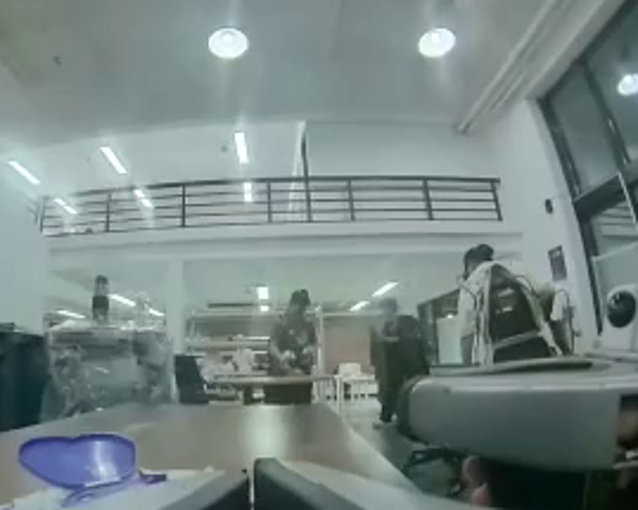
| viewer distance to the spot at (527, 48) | 455.8 centimetres |
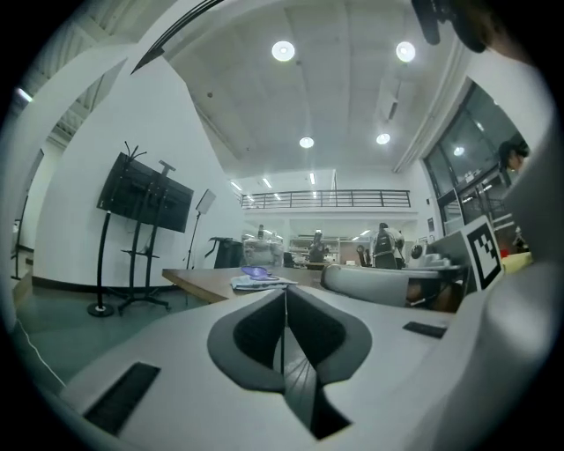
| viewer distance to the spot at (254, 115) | 403.6 centimetres |
